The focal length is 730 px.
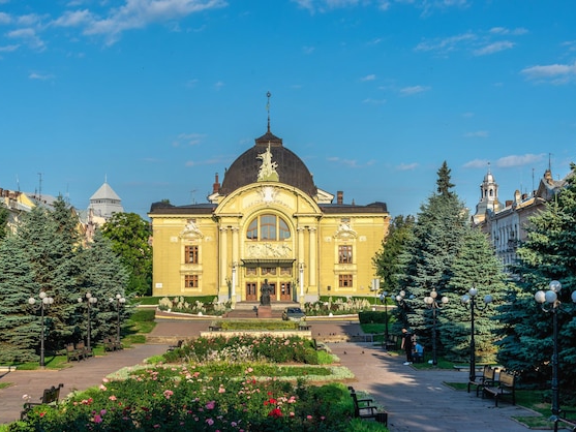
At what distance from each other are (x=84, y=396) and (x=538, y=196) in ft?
184

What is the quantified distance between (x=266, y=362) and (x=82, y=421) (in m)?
14.4

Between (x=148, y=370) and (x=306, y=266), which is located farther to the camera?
(x=306, y=266)

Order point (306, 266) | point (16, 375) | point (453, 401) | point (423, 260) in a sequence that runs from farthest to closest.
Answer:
point (306, 266) → point (423, 260) → point (16, 375) → point (453, 401)

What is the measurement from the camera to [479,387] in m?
19.9

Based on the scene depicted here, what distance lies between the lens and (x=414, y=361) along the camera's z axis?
29.6 m

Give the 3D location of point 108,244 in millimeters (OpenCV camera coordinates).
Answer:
(-10642, 1683, 43428)

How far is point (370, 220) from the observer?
68.5 m

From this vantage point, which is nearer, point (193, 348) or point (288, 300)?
point (193, 348)

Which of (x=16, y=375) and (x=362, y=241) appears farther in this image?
(x=362, y=241)

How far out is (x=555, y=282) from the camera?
16329mm

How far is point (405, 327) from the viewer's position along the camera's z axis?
37.3 m

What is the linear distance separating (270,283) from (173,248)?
32.4 ft

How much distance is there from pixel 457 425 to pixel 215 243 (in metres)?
54.4

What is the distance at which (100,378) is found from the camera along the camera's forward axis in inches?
949

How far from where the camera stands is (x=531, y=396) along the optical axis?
20.0 m

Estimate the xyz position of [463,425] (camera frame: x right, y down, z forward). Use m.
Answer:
(3.78, 4.51, 15.74)

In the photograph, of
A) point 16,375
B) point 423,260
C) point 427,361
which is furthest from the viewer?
point 423,260

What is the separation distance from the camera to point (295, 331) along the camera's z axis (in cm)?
3462

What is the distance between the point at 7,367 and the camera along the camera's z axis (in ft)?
86.8

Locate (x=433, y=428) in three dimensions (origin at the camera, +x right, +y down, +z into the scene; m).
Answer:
(3.07, 4.47, 15.38)

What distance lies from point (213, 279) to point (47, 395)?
176 ft

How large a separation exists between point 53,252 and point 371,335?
1953 centimetres
